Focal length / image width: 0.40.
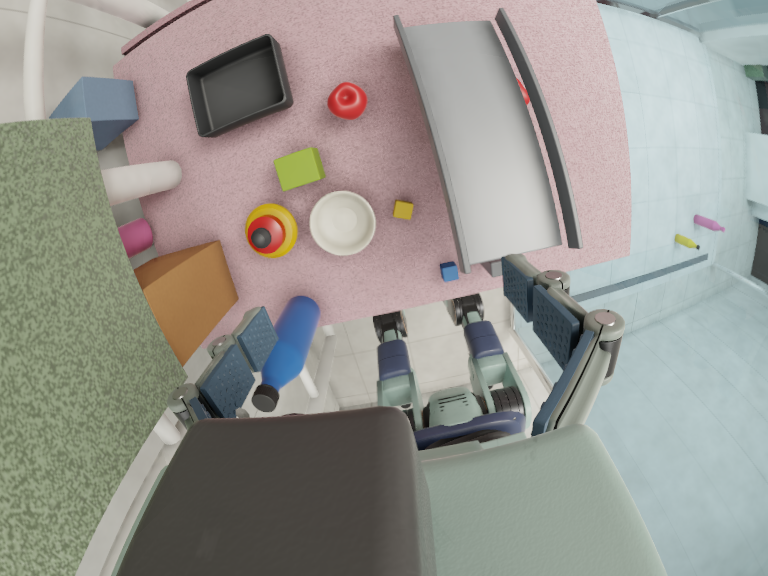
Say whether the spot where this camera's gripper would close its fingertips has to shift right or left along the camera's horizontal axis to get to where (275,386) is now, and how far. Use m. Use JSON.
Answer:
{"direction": "left", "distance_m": 0.134}

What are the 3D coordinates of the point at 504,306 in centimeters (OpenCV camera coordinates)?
(61.9, 9.5, 149.6)

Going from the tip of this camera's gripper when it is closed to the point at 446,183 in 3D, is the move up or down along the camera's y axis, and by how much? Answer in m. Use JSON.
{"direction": "up", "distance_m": 0.121}

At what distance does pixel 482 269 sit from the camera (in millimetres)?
524

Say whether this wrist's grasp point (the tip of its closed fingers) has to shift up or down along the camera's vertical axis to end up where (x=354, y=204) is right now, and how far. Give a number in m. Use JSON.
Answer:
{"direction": "up", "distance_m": 0.137}

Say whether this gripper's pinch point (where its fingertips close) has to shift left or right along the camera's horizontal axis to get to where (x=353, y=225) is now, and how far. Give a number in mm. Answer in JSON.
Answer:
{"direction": "left", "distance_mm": 48}

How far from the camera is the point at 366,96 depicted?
376 millimetres

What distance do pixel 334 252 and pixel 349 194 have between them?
93 millimetres

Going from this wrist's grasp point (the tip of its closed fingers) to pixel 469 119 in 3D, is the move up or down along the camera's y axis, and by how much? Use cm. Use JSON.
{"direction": "up", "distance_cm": 22.0}

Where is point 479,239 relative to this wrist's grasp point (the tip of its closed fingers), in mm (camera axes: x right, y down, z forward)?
(117, -66, 187)

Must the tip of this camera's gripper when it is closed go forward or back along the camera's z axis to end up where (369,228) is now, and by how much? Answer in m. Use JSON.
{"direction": "forward", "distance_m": 0.296}

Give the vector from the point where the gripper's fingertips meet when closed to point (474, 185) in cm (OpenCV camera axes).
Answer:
(11.1, -13.2, 17.8)

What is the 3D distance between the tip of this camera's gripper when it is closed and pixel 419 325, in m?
1.38

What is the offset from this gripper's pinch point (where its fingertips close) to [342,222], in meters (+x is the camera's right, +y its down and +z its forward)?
(-0.066, -0.112, 0.309)

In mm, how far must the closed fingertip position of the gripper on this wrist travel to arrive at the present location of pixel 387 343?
682

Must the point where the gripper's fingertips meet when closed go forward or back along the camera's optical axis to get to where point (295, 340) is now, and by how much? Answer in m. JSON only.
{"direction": "forward", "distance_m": 0.245}

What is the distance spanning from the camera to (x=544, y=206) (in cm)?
34.8

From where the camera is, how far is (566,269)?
0.53 meters

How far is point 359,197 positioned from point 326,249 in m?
0.10

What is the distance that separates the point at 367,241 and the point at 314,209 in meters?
0.09
